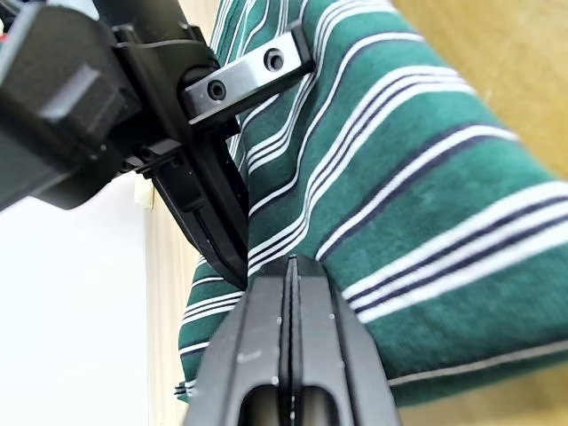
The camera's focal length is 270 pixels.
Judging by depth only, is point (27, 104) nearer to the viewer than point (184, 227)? Yes.
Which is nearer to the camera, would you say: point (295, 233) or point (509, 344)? Should be point (509, 344).
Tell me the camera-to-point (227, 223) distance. Roughly 140 millimeters.
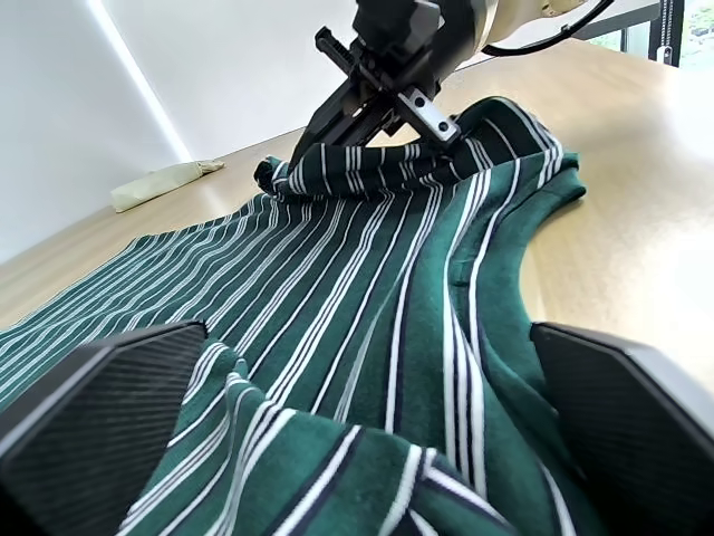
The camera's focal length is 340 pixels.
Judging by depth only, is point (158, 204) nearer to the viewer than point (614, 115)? No.
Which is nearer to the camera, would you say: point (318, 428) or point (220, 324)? Should be point (318, 428).
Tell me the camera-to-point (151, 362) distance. Roughly 71 millimeters.
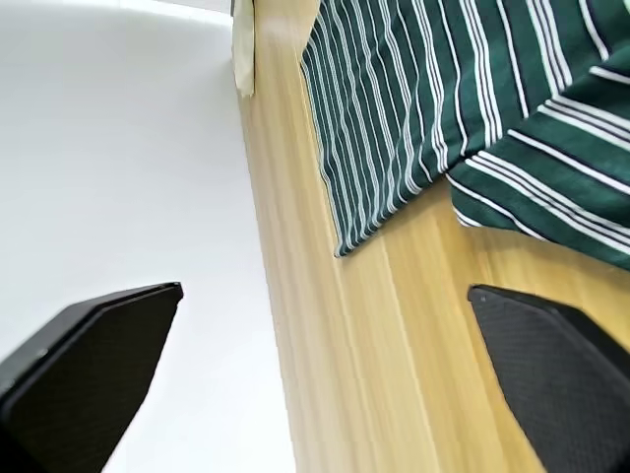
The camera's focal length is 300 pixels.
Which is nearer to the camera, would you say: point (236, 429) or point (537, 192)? Should be point (537, 192).
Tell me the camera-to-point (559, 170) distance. Roughly 140 millimeters.
